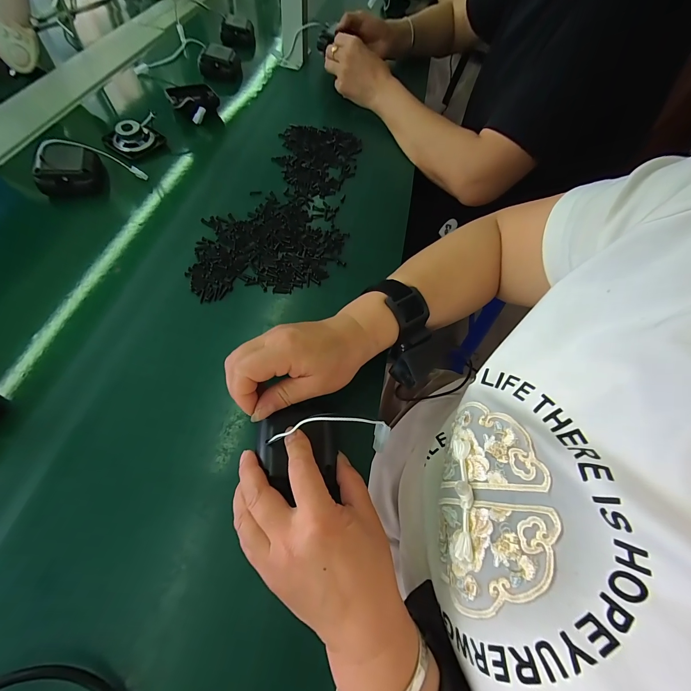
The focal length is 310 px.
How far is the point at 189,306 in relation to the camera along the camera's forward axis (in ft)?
1.10

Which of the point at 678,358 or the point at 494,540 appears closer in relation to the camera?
the point at 678,358

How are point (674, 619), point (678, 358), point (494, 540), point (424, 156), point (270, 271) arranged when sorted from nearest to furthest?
point (674, 619) → point (678, 358) → point (494, 540) → point (270, 271) → point (424, 156)

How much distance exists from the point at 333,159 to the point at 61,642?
584mm

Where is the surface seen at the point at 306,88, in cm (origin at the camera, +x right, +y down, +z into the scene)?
(-8.0, -53.1, 64.1)

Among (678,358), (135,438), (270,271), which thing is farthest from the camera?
(270,271)

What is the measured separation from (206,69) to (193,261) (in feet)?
1.55

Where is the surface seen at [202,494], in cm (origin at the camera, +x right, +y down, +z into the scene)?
(-11.5, 12.0, 25.0)

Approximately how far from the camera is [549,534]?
17.6 centimetres

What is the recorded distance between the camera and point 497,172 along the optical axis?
43.1cm

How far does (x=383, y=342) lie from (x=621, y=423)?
0.16 meters

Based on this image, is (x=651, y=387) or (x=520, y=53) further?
(x=520, y=53)

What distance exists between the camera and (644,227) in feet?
0.60

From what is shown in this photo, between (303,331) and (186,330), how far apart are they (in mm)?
159

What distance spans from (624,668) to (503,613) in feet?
0.17

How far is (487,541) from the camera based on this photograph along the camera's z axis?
194 millimetres

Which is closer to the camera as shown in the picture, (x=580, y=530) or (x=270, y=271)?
(x=580, y=530)

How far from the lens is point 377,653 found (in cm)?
17.5

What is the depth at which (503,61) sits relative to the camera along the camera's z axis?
1.715 ft

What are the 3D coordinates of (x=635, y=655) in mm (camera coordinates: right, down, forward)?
(122, 130, 130)

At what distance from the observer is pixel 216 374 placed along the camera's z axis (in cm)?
30.2

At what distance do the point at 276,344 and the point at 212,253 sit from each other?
0.21 m

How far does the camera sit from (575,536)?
16.7 centimetres
